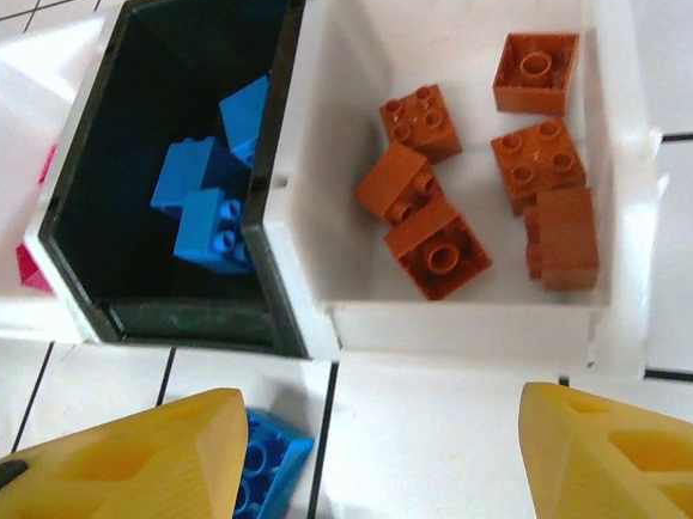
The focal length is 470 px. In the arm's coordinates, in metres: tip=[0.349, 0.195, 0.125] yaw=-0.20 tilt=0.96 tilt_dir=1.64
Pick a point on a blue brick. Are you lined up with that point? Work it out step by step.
Blue brick: pixel (243, 107)
Spot straight below the gripper: (481, 436)
Gap right in the picture ≈ -0.102 m
Gap up in the picture ≈ 0.166 m
Picture right, in the arm's axes = (cos(yaw), sin(yaw)) = (cos(-0.20), sin(-0.20)) = (0.980, -0.199)
Picture up, in the arm's axes = (-sin(yaw), cos(yaw)) = (0.199, 0.980)
Move = gap right × picture right + gap up × picture up = -0.102 × (0.980, -0.199) + 0.166 × (0.199, 0.980) = (-0.067, 0.183) m
Target = tip + move = (0.349, 0.195) + (-0.067, 0.183) = (0.282, 0.378) m
Distance to move = √((-0.067)² + 0.183²) = 0.195 m
Lined up (within 0.02 m)? 0.195 ≥ 0.02, so no
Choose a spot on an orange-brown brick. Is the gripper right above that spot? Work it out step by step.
Orange-brown brick: pixel (535, 157)
Spot straight below the gripper: (481, 436)
Gap right in the picture ≈ 0.039 m
Gap up in the picture ≈ 0.105 m
Picture right, in the arm's axes = (cos(yaw), sin(yaw)) = (cos(-0.20), sin(-0.20)) = (0.980, -0.199)
Picture up, in the arm's axes = (-sin(yaw), cos(yaw)) = (0.199, 0.980)
Move = gap right × picture right + gap up × picture up = 0.039 × (0.980, -0.199) + 0.105 × (0.199, 0.980) = (0.059, 0.095) m
Target = tip + move = (0.349, 0.195) + (0.059, 0.095) = (0.408, 0.290) m
Distance to move = √(0.059² + 0.095²) = 0.112 m
Lined up (within 0.02 m)? 0.112 ≥ 0.02, so no
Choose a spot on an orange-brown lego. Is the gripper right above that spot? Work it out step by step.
Orange-brown lego: pixel (533, 75)
Spot straight below the gripper: (481, 436)
Gap right in the picture ≈ 0.045 m
Gap up in the picture ≈ 0.144 m
Picture right, in the arm's axes = (cos(yaw), sin(yaw)) = (cos(-0.20), sin(-0.20)) = (0.980, -0.199)
Picture up, in the arm's axes = (-sin(yaw), cos(yaw)) = (0.199, 0.980)
Move = gap right × picture right + gap up × picture up = 0.045 × (0.980, -0.199) + 0.144 × (0.199, 0.980) = (0.073, 0.132) m
Target = tip + move = (0.349, 0.195) + (0.073, 0.132) = (0.422, 0.327) m
Distance to move = √(0.073² + 0.132²) = 0.151 m
Lined up (within 0.02 m)? 0.151 ≥ 0.02, so no
